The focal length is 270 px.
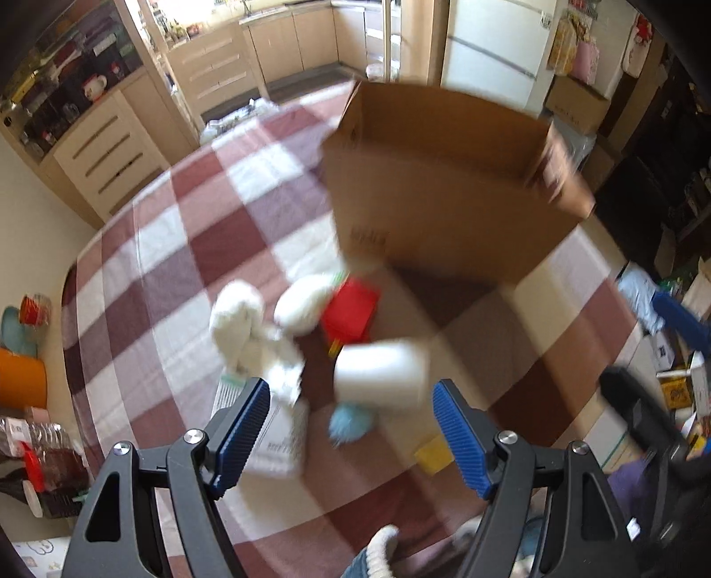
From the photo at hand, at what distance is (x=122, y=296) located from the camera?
0.338 m

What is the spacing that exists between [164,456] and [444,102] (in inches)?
14.15

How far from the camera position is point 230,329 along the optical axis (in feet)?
0.828

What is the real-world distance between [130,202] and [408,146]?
559 millimetres

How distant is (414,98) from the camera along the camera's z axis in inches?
9.04

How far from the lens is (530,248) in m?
0.213

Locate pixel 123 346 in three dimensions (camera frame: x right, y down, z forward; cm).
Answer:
(-35.1, 6.1, 31.0)

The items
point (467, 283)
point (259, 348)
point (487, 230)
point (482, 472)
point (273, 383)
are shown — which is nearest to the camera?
point (482, 472)

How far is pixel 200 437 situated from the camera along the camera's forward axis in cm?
7.4

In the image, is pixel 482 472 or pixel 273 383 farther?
pixel 273 383

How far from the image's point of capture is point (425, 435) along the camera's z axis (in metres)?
0.258

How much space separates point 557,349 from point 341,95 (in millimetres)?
618

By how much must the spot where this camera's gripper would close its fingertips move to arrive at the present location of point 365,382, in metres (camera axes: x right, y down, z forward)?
(0.013, 0.030, 0.097)

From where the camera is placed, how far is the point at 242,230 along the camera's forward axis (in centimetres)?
35.4

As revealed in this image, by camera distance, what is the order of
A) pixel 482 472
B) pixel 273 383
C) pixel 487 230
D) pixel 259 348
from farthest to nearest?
pixel 259 348
pixel 273 383
pixel 487 230
pixel 482 472

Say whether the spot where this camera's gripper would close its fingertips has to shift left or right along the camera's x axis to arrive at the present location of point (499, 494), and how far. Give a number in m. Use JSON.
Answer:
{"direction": "right", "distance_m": 0.038}

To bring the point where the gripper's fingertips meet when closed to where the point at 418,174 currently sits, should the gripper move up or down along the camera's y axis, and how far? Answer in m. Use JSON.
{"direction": "up", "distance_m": 0.128}

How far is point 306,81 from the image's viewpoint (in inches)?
70.13

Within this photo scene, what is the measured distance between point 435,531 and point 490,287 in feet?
0.984

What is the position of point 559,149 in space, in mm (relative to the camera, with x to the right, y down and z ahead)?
(212, -159, 179)

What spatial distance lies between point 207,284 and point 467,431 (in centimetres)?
34.9

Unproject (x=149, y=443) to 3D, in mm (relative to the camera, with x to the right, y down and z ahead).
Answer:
(-275, 188, 262)

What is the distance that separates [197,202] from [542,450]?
50.4 centimetres

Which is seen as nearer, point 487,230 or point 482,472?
point 482,472

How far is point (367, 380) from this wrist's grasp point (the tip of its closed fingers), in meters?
0.102

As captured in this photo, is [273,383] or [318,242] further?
[318,242]

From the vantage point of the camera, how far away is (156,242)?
0.365 m
